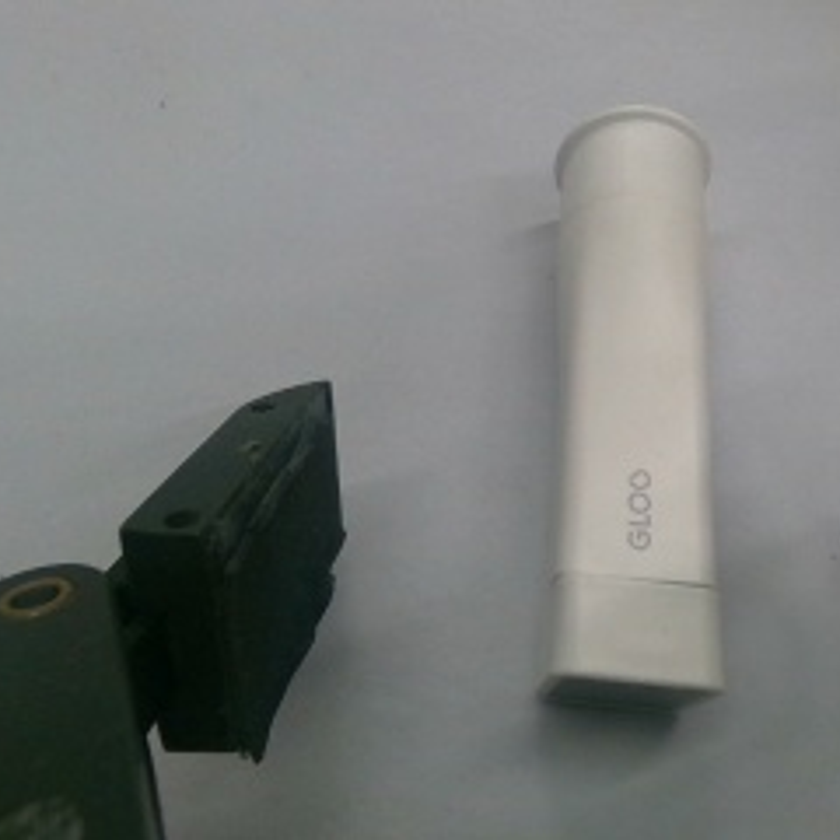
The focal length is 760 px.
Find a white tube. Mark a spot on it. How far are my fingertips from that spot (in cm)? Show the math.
Where the fingertips would meet: pixel (585, 433), depth: about 11.2 cm
White tube: pixel (635, 656), depth: about 8.6 cm
Ahead = object depth - fingertip depth = 8.6 - 11.2 = -2.6 cm
Right of the fingertips: about 0.3 cm
Down from the fingertips: about 2.5 cm
Straight-line distance = sqrt(ahead^2 + right^2 + down^2) = sqrt((-2.6)^2 + 0.3^2 + 2.5^2) = 3.6 cm
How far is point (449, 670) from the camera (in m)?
0.101
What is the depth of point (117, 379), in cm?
11.9
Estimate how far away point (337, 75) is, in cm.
16.1
